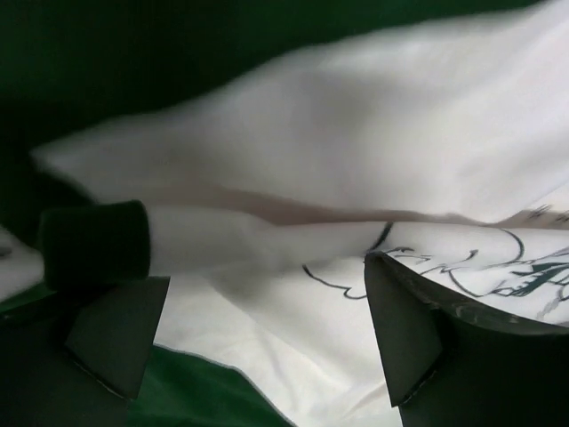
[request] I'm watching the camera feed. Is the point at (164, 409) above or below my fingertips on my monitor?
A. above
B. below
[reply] B
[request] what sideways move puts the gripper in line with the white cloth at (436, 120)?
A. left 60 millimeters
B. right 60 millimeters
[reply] B
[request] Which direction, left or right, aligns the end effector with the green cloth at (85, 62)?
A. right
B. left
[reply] B
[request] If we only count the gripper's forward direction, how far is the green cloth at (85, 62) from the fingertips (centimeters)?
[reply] 0.7 centimeters
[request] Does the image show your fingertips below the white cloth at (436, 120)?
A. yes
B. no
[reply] A
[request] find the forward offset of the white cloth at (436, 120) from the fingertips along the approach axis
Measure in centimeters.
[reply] 2.1 centimeters
